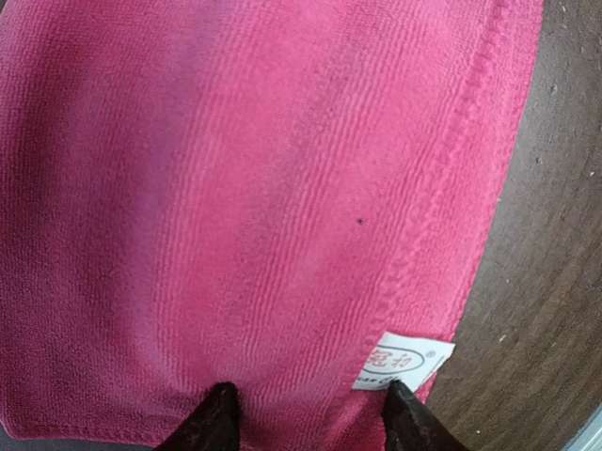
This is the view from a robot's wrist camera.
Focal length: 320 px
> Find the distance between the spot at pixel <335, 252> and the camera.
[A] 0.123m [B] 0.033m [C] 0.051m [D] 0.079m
D
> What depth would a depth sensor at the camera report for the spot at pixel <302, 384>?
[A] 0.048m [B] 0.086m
B
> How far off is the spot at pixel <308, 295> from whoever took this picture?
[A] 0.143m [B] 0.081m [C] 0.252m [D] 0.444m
B
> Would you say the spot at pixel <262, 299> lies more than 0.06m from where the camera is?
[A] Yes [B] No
A
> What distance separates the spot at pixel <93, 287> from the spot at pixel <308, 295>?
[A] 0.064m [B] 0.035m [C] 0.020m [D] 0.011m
A
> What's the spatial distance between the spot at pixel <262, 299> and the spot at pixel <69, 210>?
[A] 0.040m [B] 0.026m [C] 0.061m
C
